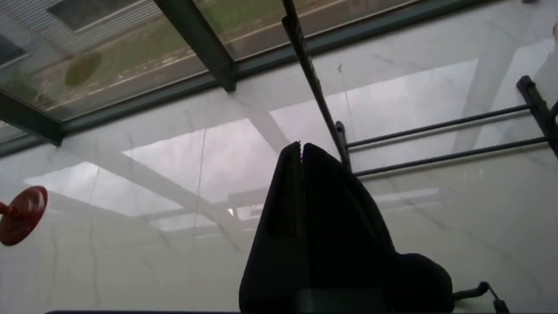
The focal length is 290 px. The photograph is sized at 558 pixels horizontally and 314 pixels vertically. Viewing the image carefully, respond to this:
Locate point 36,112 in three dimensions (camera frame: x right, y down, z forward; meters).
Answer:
(-1.693, -0.332, 1.990)

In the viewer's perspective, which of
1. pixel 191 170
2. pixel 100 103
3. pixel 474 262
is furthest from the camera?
pixel 100 103

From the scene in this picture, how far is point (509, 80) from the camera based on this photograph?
103.5 centimetres

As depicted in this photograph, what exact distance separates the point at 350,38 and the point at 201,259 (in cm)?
120.6

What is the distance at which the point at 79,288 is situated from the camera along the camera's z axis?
1.337m

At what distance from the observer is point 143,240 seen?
1379 mm

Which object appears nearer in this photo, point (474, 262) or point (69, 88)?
point (474, 262)

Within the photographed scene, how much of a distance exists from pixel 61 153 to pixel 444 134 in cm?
238.3

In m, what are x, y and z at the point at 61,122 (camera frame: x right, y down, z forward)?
(-1.600, -0.279, 2.102)

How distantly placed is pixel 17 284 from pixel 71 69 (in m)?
1.232

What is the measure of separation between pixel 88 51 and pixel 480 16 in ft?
6.335

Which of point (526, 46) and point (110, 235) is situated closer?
point (526, 46)

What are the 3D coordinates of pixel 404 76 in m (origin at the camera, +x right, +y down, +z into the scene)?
(0.542, -0.354, 1.200)

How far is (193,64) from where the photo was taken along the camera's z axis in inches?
64.54

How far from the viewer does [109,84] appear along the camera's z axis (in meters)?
1.770

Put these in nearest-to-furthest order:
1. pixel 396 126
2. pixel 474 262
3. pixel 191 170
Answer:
1. pixel 474 262
2. pixel 396 126
3. pixel 191 170

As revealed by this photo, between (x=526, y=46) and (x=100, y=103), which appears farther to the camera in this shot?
(x=100, y=103)

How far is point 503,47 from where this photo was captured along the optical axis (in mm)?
1093

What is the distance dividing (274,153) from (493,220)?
0.834m

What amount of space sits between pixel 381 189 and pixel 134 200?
4.085 ft

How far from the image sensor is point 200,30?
4.436ft

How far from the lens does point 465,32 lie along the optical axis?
1.178 metres

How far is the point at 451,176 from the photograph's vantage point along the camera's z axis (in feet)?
3.293
